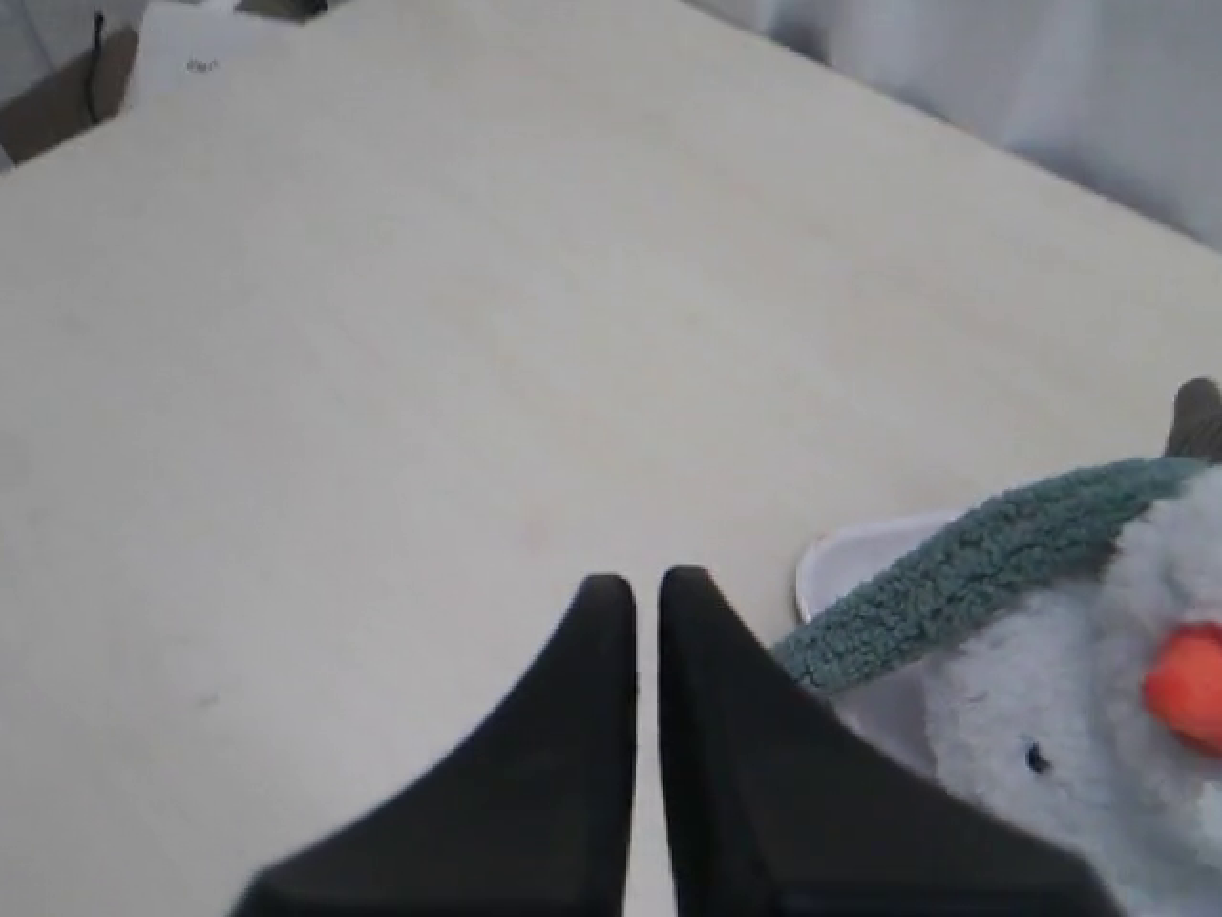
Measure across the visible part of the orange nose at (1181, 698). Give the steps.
Actual size: about 2.6 cm
Edge pixels: (1181, 627), (1181, 740)
Size in the image = 740 - 627 = 113 px
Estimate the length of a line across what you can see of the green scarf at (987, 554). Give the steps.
Actual size: about 3.2 cm
Edge pixels: (966, 513), (1013, 604)
Size in the image = sqrt((1013 - 966)^2 + (604 - 513)^2) = 102 px
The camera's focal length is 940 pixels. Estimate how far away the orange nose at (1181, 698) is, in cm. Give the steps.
Depth = focal length * actual size / size in the image = 940 * 2.6 / 113 = 21.6 cm
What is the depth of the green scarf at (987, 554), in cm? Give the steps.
Depth = focal length * actual size / size in the image = 940 * 3.2 / 102 = 29.5 cm
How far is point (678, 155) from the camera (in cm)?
58.1
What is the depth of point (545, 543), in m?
0.416
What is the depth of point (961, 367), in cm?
48.0
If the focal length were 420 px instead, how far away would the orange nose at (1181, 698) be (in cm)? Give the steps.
Depth = focal length * actual size / size in the image = 420 * 2.6 / 113 = 9.7 cm
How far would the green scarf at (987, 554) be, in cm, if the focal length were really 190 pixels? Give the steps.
Depth = focal length * actual size / size in the image = 190 * 3.2 / 102 = 6.0 cm
